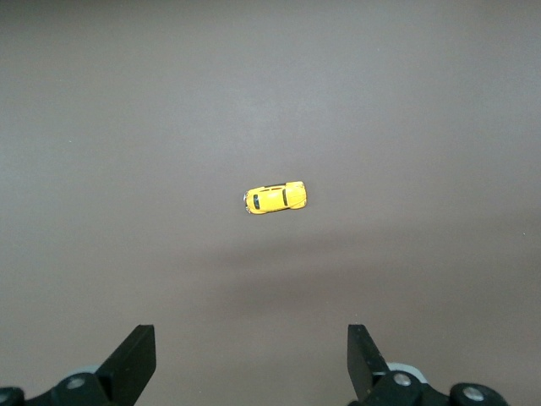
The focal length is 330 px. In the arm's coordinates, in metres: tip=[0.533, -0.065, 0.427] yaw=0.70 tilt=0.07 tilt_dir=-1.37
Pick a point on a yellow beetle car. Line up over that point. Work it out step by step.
Yellow beetle car: pixel (275, 198)
Where the gripper would land: (275, 207)
Offset right in the image ~ 0.000 m
Offset up in the image ~ 0.016 m
Image right, in the arm's axes = (cos(yaw), sin(yaw)) = (cos(0.70), sin(0.70)) = (0.765, 0.644)
Image up, in the arm's axes = (-sin(yaw), cos(yaw)) = (-0.644, 0.765)
Move = offset right * image right + offset up * image up = 0.000 * (0.765, 0.644) + 0.016 * (-0.644, 0.765) = (-0.010, 0.012) m
Target = tip + move = (0.533, -0.065) + (-0.010, 0.012) = (0.523, -0.053) m
Distance to move = sqrt((-0.010)**2 + 0.012**2) = 0.016 m
Lined up already (within 0.02 m)? 0.016 < 0.02, so yes
